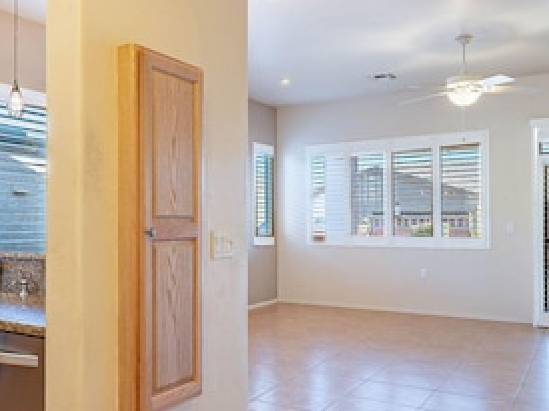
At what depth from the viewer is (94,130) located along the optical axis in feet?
5.51

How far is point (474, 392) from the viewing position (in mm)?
4524

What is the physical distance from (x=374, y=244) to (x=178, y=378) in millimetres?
6611

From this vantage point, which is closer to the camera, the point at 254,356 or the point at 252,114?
the point at 254,356

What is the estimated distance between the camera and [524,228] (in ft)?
24.8

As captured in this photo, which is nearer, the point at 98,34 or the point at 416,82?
the point at 98,34

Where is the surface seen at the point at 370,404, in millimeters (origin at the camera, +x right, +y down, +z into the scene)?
(631, 1397, 4100)

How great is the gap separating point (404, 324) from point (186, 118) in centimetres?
588

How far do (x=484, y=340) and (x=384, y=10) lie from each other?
3.64m

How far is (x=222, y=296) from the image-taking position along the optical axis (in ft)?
7.62

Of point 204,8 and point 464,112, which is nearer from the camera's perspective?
point 204,8

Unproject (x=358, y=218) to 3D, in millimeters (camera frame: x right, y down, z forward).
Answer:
(1125, 195, 8468)

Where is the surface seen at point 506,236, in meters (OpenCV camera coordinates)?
(2.77, 0.40, 7.65)

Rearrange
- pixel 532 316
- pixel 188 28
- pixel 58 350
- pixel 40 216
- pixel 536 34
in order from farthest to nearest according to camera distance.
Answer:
pixel 532 316 → pixel 536 34 → pixel 40 216 → pixel 188 28 → pixel 58 350

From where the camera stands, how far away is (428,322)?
7.48 meters

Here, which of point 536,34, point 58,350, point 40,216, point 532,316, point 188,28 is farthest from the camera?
point 532,316

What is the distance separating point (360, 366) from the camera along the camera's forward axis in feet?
16.9

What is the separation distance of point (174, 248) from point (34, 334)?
561 mm

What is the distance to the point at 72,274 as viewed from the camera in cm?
162

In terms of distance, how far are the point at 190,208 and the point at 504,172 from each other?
6.41 metres

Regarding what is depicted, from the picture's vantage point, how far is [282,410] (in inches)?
153

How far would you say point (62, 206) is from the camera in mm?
1649

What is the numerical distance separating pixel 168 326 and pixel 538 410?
325 cm
